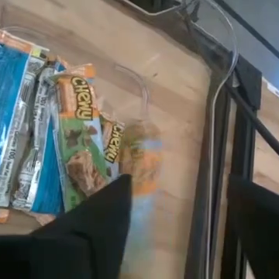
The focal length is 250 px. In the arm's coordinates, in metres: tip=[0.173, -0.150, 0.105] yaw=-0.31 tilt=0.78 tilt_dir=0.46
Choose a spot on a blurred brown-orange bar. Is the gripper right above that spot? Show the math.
Blurred brown-orange bar: at (139, 158)
Going straight down, the gripper lands at: (98, 181)
Gap right in the image ≈ 0.047 m
Gap up in the image ≈ 0.020 m
Image right, in the arm's axes = (cos(yaw), sin(yaw)) = (cos(-0.31), sin(-0.31)) = (0.952, -0.305)
Image up, in the arm's axes = (-sin(yaw), cos(yaw)) = (0.305, 0.952)
Move = gap right · image right + gap up · image up = 0.047 · (0.952, -0.305) + 0.020 · (0.305, 0.952) = (0.051, 0.005) m
New position = tip + move = (0.173, -0.150) + (0.051, 0.005) = (0.224, -0.145) m
Length of the move = √(0.051² + 0.005²) = 0.051 m
Lined up (within 0.02 m)? 0.051 ≥ 0.02, so no
